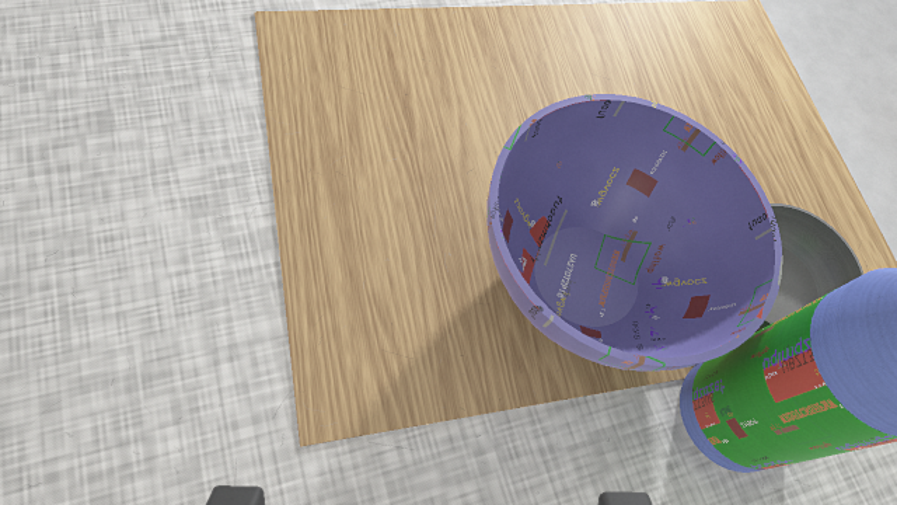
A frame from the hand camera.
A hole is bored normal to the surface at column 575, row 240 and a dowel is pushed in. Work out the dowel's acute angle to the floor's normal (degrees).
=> 0 deg
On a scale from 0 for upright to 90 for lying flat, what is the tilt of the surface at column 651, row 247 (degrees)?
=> 43 deg
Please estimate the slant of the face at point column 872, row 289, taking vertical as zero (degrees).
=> 28 deg
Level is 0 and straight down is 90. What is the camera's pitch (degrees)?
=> 63 deg
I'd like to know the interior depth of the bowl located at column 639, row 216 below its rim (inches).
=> 3.0 in
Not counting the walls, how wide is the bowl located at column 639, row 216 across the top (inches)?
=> 5.9 in
